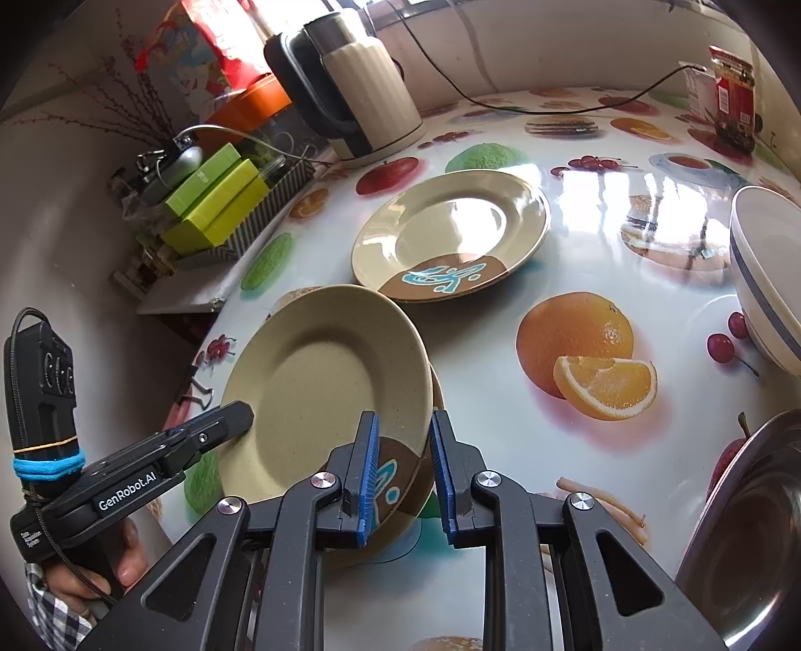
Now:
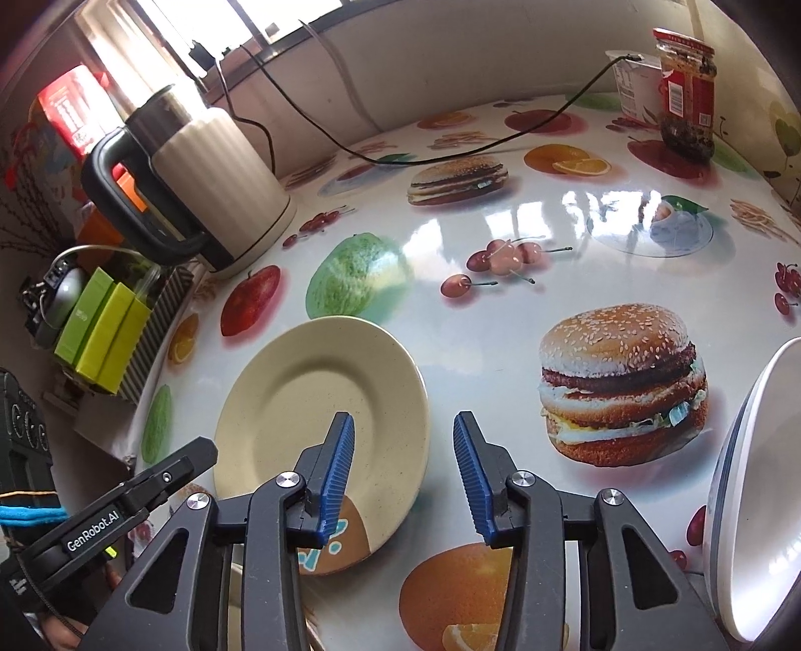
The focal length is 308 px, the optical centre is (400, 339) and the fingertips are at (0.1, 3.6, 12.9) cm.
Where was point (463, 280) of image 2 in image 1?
[565, 169]
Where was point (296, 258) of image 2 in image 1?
[431, 153]
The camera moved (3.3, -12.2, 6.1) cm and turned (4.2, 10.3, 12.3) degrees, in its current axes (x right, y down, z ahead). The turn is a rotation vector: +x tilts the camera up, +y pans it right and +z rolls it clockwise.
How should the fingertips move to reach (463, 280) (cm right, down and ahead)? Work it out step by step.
Match in image 1: (565, 169)
Lens distortion: too large to triangulate
Estimated depth ≈ 18.6 cm
Right of the camera ≈ 4.0 cm
Down from the camera ≈ -3.7 cm
Offset = (right, down, depth) - fingertips = (4.0, -3.7, 18.6) - (0.1, 3.6, 12.9) = (3.9, -7.3, 5.7) cm
If I closed now, would that point be between the fingertips? no
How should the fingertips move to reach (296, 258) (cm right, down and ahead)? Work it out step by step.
Match in image 1: (431, 153)
Lens distortion: too large to triangulate
Estimated depth ≈ 27.8 cm
Right of the camera ≈ -10.0 cm
Down from the camera ≈ -7.9 cm
Offset = (right, down, depth) - fingertips = (-10.0, -7.9, 27.8) - (0.1, 3.6, 12.9) = (-10.1, -11.5, 14.9) cm
If I closed now, would that point be between the fingertips? no
